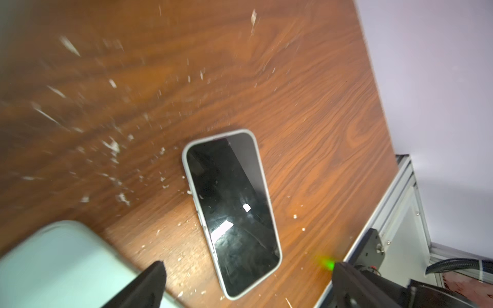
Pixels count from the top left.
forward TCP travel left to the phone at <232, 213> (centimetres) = 8
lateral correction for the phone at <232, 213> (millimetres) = left: 15
